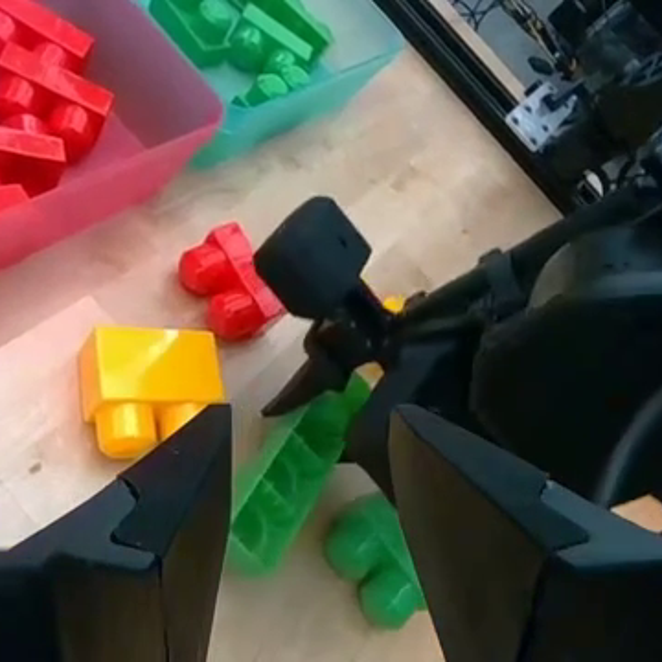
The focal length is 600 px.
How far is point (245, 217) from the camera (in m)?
0.415
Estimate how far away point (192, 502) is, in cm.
7.3
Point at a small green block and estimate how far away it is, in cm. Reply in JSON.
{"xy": [368, 554], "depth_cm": 30.8}
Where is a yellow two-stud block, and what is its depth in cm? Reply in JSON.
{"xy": [151, 379], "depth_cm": 28.9}
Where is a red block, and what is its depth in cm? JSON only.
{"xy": [217, 273], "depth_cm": 34.9}
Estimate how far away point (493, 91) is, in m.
0.696
